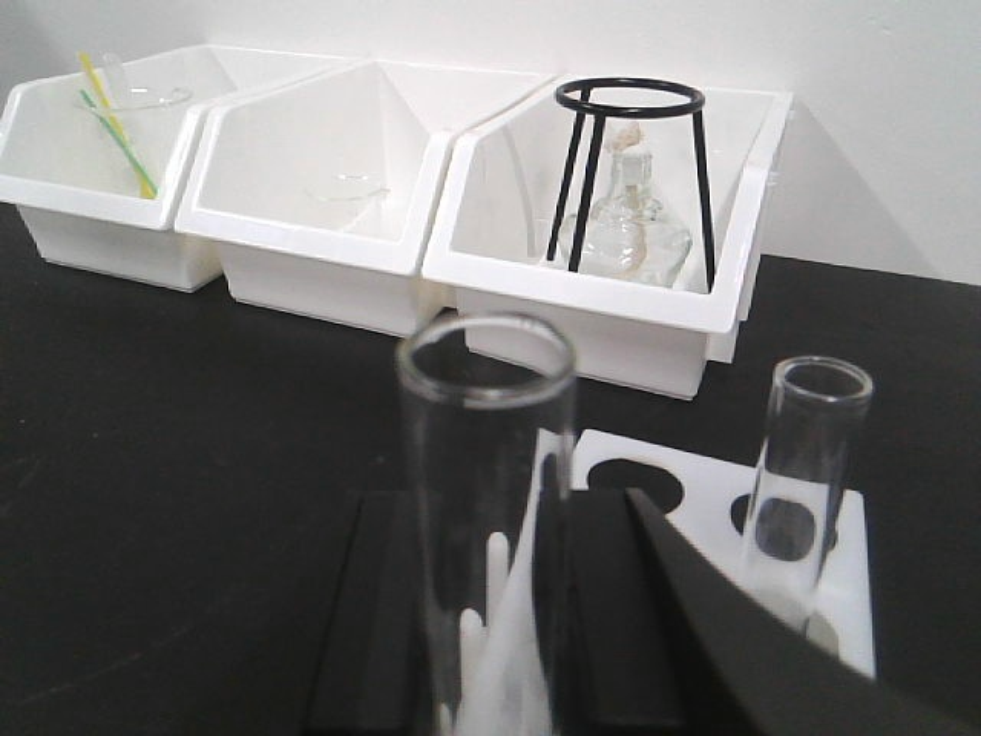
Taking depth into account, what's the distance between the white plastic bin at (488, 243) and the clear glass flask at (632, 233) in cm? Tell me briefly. Straight line: 8.5 centimetres.
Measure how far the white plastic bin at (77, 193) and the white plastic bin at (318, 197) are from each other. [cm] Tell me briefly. Roughly 15.0 centimetres in a straight line.
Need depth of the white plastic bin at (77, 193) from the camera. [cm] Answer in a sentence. Its depth is about 46.4 centimetres.
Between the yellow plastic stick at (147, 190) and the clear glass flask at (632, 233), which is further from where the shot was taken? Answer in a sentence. The yellow plastic stick is farther.
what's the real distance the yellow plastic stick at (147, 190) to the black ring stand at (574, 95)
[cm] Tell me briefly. 31.4 centimetres or so.
